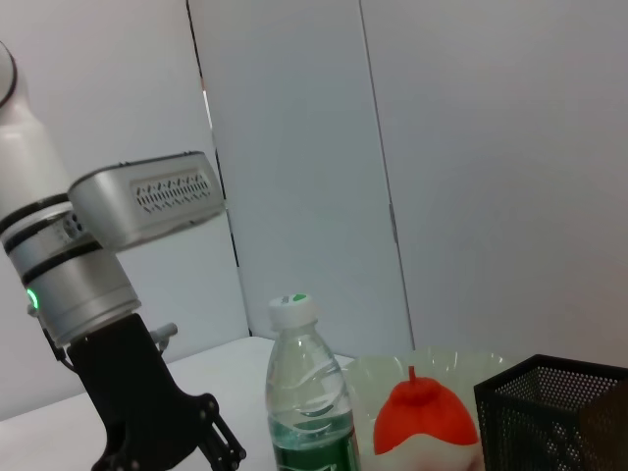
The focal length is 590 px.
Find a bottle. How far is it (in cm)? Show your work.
Position in the image: (310, 417)
Edge pixels: (266, 392), (344, 380)
Size in pixels = sqrt((344 - 266)^2 + (392 - 380)^2) = 79 px
True size ≈ 5.4 cm
Distance = focal length * true size / size in pixels = 590 * 5.4 / 79 = 40.3 cm
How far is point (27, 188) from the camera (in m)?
0.39
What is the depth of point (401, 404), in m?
0.50
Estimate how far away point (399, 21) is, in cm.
63.2
